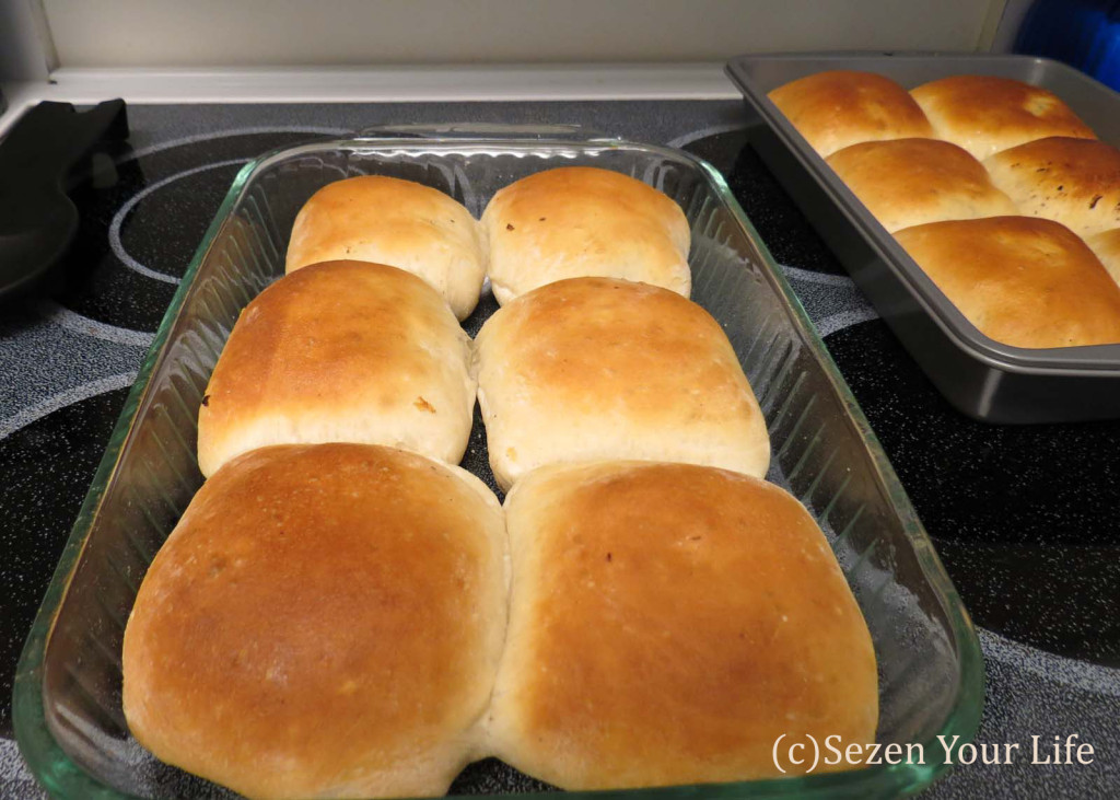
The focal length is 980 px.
**Question:** What's the depth of the golden brown bread roll seen at (672, 629) in this frame?
(A) 468 mm
(B) 234 mm
**Answer:** B

**Question:** For the log: distance between the golden brown bread roll seen at (672, 629) and the surface at (1117, 534)?
(A) 102 mm
(B) 164 mm
**Answer:** B

**Question:** How much further from the camera does the surface at (441, 400) appear to be than the surface at (523, 684)?
(A) 68 mm
(B) 98 mm
(C) 142 mm
**Answer:** A

**Question:** Determine whether the surface at (395, 383) is located at a distance greater than 100 mm from the camera.
(A) No
(B) Yes
**Answer:** B

**Question:** Could you tell me how far apart the surface at (523, 684) and the surface at (395, 383) really are?
(A) 104 mm
(B) 62 mm
(C) 175 mm
**Answer:** A

